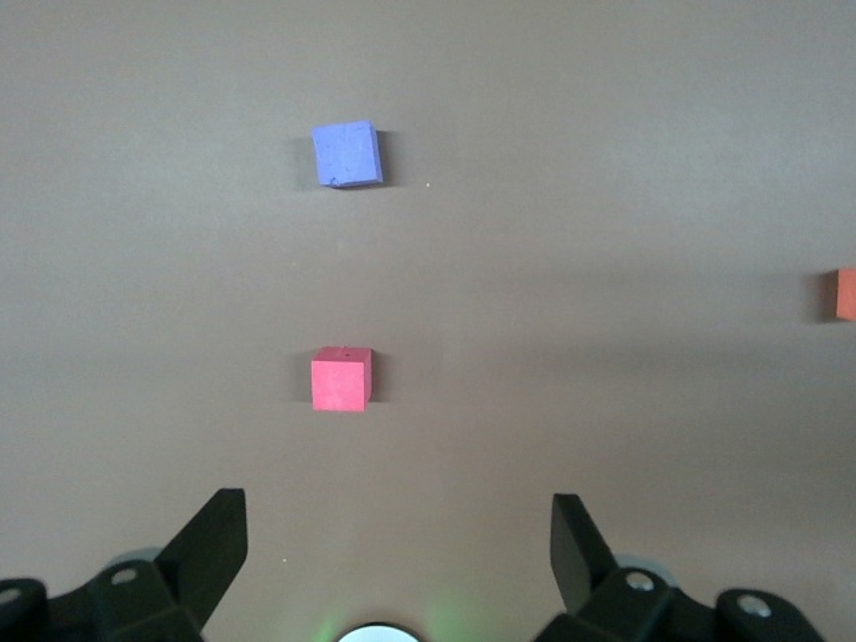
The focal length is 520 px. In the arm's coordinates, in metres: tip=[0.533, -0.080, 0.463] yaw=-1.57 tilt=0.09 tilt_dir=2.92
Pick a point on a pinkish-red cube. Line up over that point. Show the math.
Pinkish-red cube: pixel (340, 368)
Where the gripper would land: (431, 310)
Gap right in the image: about -0.101 m
Gap up in the image: about -0.055 m
Image right, in the arm's axes = (cos(yaw), sin(yaw)) = (cos(-1.57), sin(-1.57)) = (0.001, -1.000)
Image up, in the arm's axes = (-sin(yaw), cos(yaw)) = (1.000, 0.001)
Move = gap right * image right + gap up * image up = -0.101 * (0.001, -1.000) + (-0.055) * (1.000, 0.001) = (-0.055, 0.101) m
Goal = tip + move = (0.533, -0.080) + (-0.055, 0.101) = (0.478, 0.021) m
Length of the move = sqrt((-0.055)^2 + 0.101^2) = 0.115 m
Lined up to begin with (within 0.02 m)? 0.115 >= 0.02, so no
